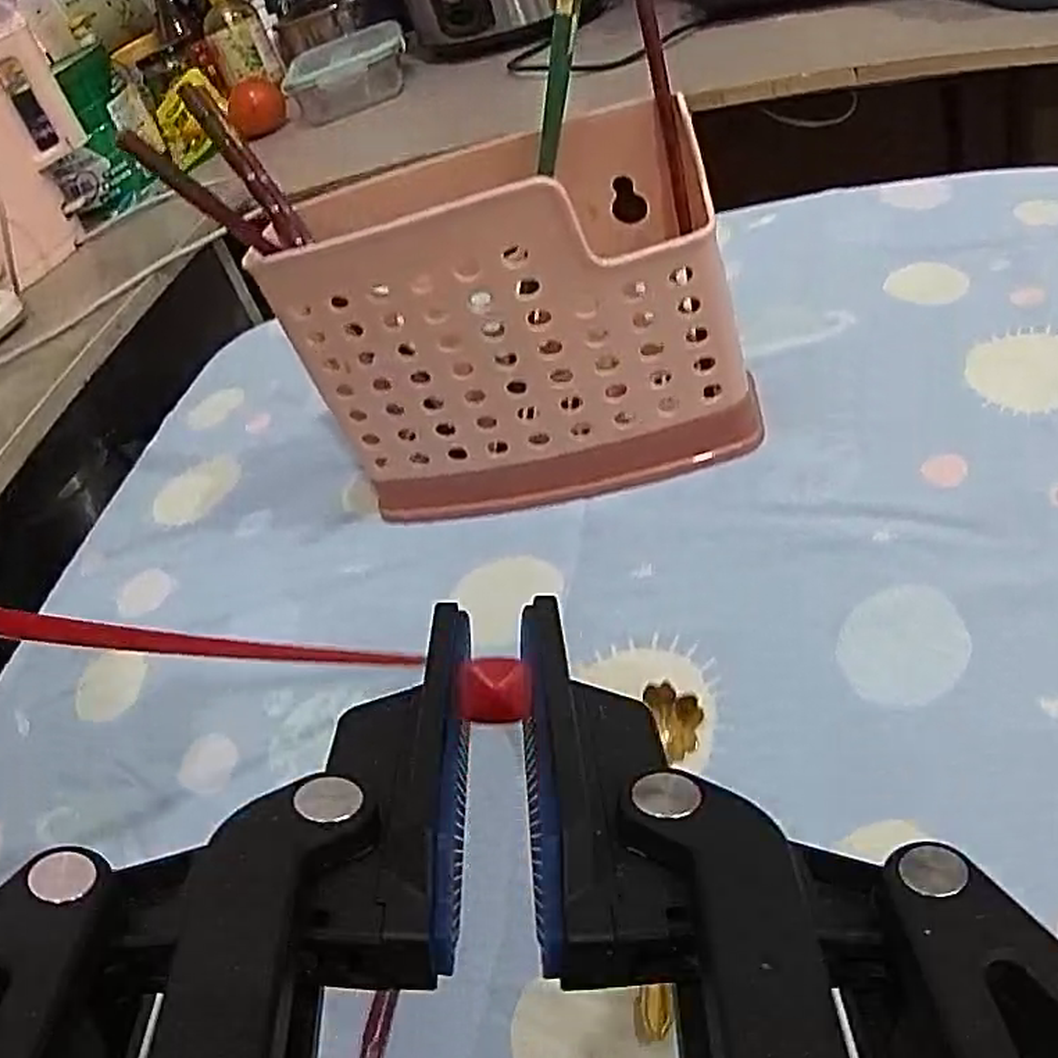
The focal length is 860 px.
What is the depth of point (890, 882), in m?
0.060
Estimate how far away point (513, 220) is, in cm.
30.7
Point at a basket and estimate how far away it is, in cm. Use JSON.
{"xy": [504, 335], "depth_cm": 33.8}
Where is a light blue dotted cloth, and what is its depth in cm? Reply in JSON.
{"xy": [1051, 586], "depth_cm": 25.3}
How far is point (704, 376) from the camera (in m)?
0.350
